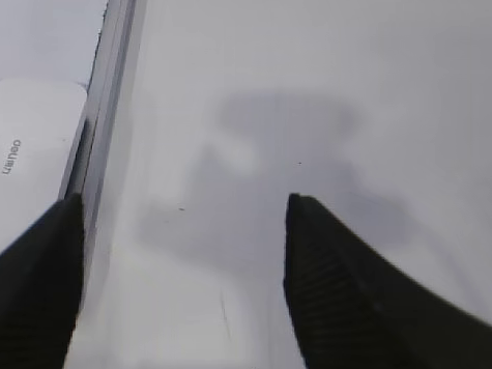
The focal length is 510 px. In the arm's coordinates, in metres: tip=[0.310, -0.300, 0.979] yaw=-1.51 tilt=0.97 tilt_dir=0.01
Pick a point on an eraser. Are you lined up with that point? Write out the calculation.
Eraser: at (7, 175)
Spot straight below the gripper: (155, 347)
Gap right in the picture ~ -0.086 m
Gap up in the picture ~ 0.086 m
Picture right, in the arm's axes = (cos(yaw), sin(yaw)) = (cos(-1.51), sin(-1.51)) = (0.061, -0.998)
Picture up, in the arm's axes = (-sin(yaw), cos(yaw)) = (0.998, 0.061)
Move = gap right * picture right + gap up * picture up = -0.086 * (0.061, -0.998) + 0.086 * (0.998, 0.061) = (0.081, 0.091) m
Goal = tip + move = (0.310, -0.300) + (0.081, 0.091) = (0.391, -0.209) m
Distance to move = sqrt(0.081**2 + 0.091**2) = 0.122 m
Lined up (within 0.02 m)? 0.122 >= 0.02, so no
